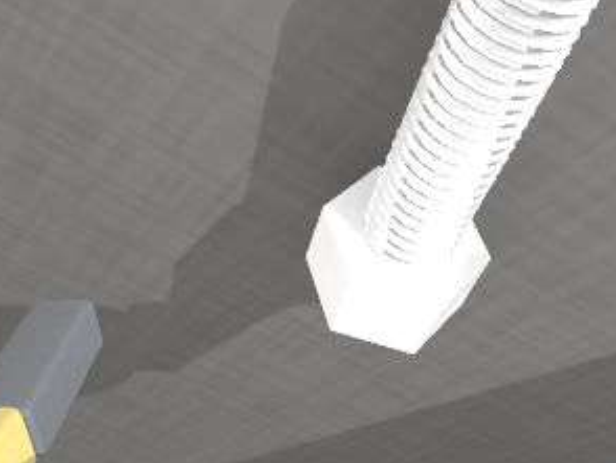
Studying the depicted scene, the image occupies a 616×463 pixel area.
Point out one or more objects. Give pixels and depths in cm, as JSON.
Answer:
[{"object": "bolt", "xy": [459, 126], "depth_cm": 12.0}]

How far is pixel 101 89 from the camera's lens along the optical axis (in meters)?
0.166

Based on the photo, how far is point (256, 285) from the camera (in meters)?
0.210

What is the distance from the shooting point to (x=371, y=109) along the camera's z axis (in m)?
0.153

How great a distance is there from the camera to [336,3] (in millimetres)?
135

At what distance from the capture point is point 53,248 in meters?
0.217

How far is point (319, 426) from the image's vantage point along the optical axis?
265mm

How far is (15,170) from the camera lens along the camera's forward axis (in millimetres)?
195
